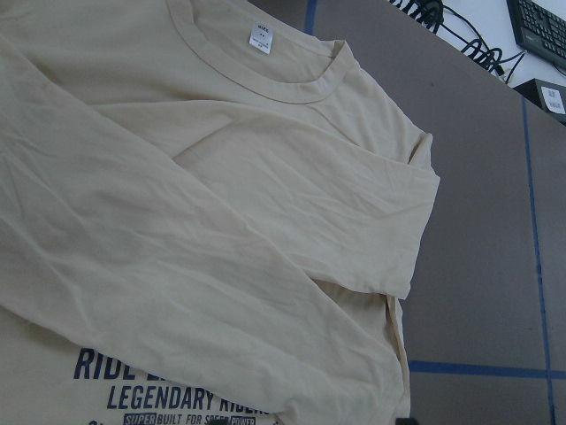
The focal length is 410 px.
Depth to the spot at (472,100), please. Use cm. Number only.

54.2

Which one is more distant from the lens: the spot at (42,126) or the spot at (257,315)?

spot at (257,315)

Judging from the image, how far is the spot at (61,316) from the spot at (72,18) in cm? Number only.

19.4

i need the depth for the spot at (61,316)
Use cm. Number only.

23.0

depth from camera for the spot at (72,18)
Use cm. Number only.

27.3

